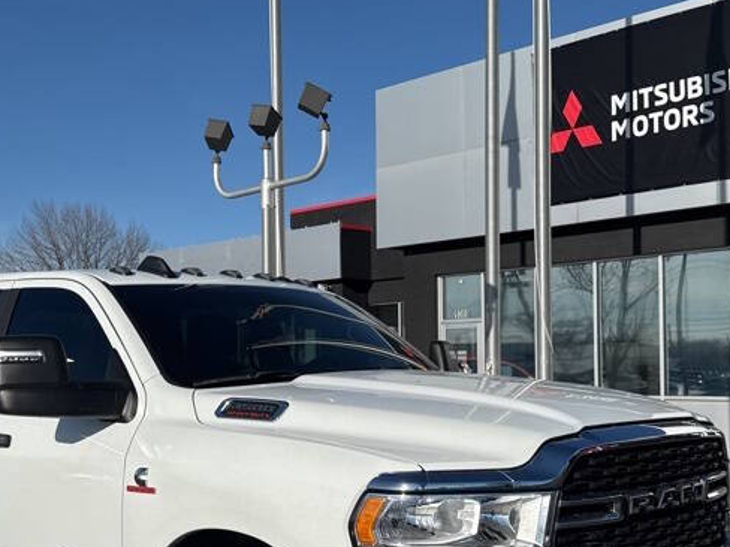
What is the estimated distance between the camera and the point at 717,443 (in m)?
4.36

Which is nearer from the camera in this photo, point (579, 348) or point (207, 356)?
point (207, 356)

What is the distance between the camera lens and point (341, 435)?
3.79 metres

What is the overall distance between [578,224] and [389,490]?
1561cm

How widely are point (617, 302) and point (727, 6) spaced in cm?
464

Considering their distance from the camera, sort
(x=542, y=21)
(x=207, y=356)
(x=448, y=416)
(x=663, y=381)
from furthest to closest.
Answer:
(x=663, y=381)
(x=542, y=21)
(x=207, y=356)
(x=448, y=416)

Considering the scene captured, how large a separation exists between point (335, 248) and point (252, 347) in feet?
57.6

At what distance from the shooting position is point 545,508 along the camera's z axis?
11.4 feet

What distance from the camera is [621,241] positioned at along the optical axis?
60.0 ft

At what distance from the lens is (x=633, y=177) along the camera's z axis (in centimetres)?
1763

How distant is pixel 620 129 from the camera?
17.8 meters

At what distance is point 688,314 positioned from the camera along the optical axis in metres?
17.5

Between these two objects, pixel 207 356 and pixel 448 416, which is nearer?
pixel 448 416

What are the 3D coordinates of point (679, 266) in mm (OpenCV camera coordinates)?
(4660, -88, 17626)

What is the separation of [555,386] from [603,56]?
46.9 ft

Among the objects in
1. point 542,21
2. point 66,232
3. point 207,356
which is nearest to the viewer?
point 207,356

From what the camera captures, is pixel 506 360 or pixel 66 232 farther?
pixel 66 232

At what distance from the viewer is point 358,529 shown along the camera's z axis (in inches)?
137

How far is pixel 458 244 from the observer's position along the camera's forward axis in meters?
20.6

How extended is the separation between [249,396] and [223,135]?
10791 millimetres

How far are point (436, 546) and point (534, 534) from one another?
29cm

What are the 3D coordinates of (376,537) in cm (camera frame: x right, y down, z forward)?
(3, 78, 346)

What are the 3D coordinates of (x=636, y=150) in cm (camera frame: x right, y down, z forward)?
(399, -180, 1760)
